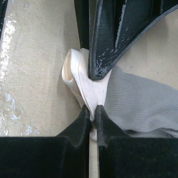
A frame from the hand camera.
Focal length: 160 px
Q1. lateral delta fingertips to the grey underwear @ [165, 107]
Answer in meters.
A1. For the grey underwear @ [165, 107]: 0.084 meters right.

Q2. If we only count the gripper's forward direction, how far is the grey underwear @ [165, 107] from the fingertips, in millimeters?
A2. Something like 22 millimeters.

